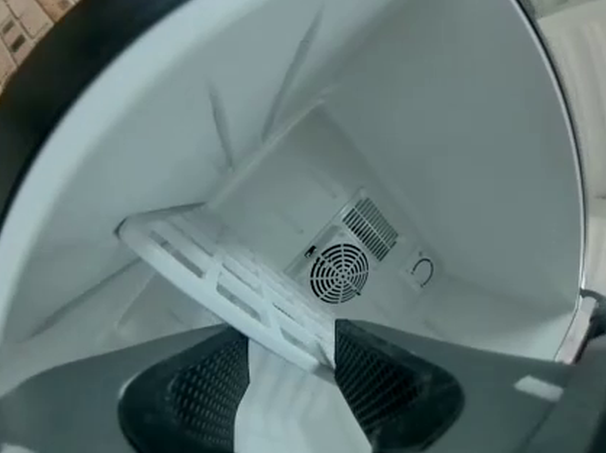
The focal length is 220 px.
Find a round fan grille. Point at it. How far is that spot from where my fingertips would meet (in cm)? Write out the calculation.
Where the fingertips would meet: at (302, 320), depth ≈ 11.0 cm
Round fan grille: at (338, 277), depth ≈ 26.4 cm
Forward = object depth - fingertip depth = 26.4 - 11.0 = 15.4 cm
Right of the fingertips ≈ 5.5 cm
Down from the fingertips ≈ 1.8 cm
Straight-line distance = sqrt(forward^2 + right^2 + down^2) = sqrt(15.4^2 + 5.5^2 + 1.8^2) = 16.5 cm
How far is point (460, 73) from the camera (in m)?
0.106
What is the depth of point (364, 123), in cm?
22.1
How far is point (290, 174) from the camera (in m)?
0.243
